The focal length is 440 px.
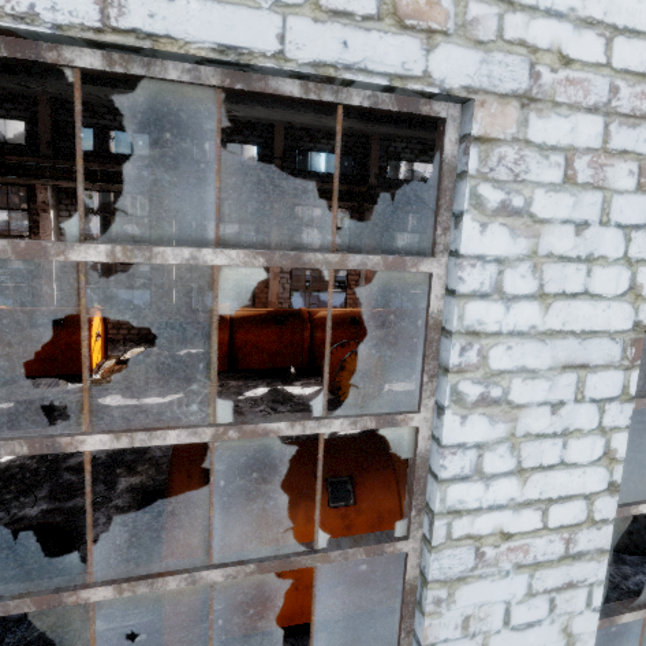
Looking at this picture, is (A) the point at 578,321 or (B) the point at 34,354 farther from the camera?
(B) the point at 34,354

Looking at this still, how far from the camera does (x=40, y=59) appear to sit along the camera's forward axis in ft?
6.95

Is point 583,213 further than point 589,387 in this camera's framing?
No

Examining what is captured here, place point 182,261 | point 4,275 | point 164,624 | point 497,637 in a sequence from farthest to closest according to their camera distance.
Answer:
point 4,275 → point 164,624 → point 497,637 → point 182,261

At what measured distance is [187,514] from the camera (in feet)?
19.4

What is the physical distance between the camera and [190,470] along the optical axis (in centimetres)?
628

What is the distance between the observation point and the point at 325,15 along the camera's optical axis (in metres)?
2.18

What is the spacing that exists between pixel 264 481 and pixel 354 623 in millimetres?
2474

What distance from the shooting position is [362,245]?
21.2 meters

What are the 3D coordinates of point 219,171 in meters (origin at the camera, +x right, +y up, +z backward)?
(-4.54, 6.77, -19.18)

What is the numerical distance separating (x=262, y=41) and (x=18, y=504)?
10168 millimetres

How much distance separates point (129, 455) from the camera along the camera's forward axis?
11.0m

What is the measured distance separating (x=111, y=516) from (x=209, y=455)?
3486 mm

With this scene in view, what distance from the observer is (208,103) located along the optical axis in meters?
2.96

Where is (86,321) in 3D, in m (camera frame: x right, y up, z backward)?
(-8.02, 0.13, -15.54)

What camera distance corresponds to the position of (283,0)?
2.13m

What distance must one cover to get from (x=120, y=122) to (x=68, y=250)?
61.9 feet

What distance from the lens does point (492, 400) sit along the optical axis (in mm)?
2966

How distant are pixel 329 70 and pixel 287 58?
0.23m

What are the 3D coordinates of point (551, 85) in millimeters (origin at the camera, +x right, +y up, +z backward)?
(1425, 1484, -2526)

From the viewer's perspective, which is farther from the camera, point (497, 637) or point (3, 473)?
point (3, 473)

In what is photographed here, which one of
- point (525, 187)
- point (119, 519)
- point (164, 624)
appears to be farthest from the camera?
point (119, 519)

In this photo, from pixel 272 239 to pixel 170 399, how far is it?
27.9 feet
